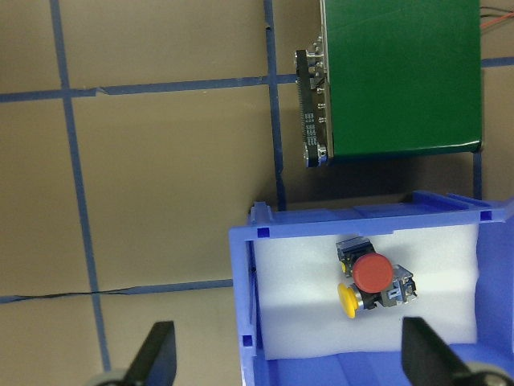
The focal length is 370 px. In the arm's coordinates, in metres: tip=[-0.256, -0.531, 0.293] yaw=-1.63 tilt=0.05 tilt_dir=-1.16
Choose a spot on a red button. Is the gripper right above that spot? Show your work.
Red button: pixel (372, 275)
Spot straight below the gripper: (260, 222)
Error right in the picture ≈ 0.102 m
Error up in the picture ≈ -0.038 m
Picture right, in the arm's axes = (cos(yaw), sin(yaw)) = (cos(-1.63), sin(-1.63)) = (-0.059, -0.998)
Picture up, in the arm's axes = (-sin(yaw), cos(yaw)) = (0.998, -0.059)
Move = error right * picture right + error up * picture up = 0.102 * (-0.059, -0.998) + (-0.038) * (0.998, -0.059) = (-0.044, -0.100) m
Goal = tip + move = (-0.256, -0.531) + (-0.044, -0.100) = (-0.300, -0.631) m
Distance to move = sqrt((-0.044)^2 + (-0.100)^2) = 0.109 m
Lined up (within 0.02 m)? 0.109 >= 0.02, so no
